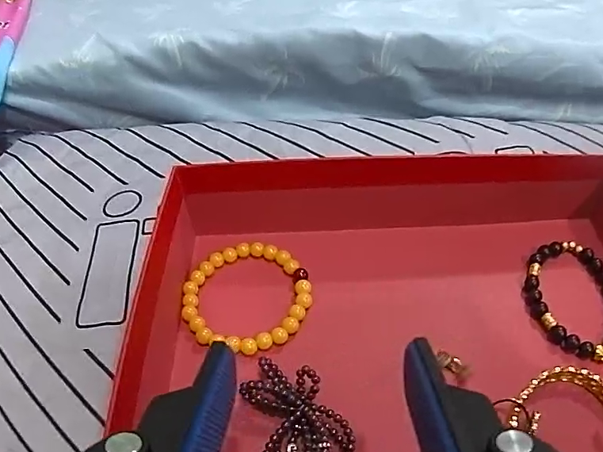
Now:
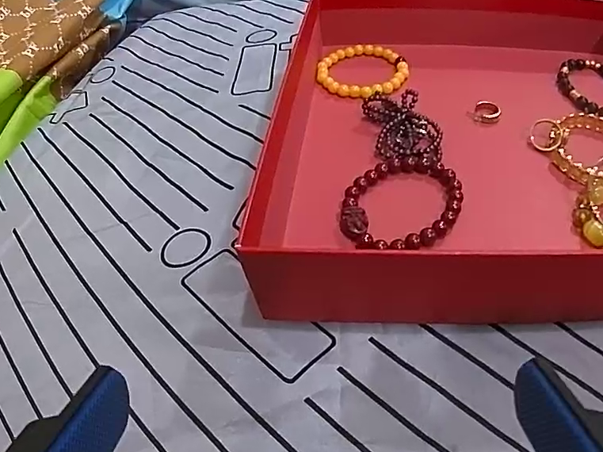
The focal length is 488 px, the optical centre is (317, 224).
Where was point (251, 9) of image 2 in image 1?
[116, 149]
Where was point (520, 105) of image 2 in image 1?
[469, 351]
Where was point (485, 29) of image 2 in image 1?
[424, 207]
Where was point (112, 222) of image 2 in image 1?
out of view
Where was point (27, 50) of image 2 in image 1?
out of view
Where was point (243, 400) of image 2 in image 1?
out of view
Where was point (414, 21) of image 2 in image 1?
[322, 204]
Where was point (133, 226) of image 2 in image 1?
out of view
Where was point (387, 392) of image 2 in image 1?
out of view
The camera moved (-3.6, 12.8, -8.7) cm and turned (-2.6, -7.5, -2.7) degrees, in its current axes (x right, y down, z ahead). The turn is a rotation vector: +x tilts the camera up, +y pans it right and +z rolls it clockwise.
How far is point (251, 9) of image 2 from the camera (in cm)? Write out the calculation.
Same point in image 1: (116, 149)
Lens distortion: too large to triangulate
Depth ≈ 43.2 cm
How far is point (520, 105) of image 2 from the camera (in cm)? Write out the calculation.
Same point in image 1: (469, 351)
Lens distortion: too large to triangulate
Depth ≈ 28.7 cm
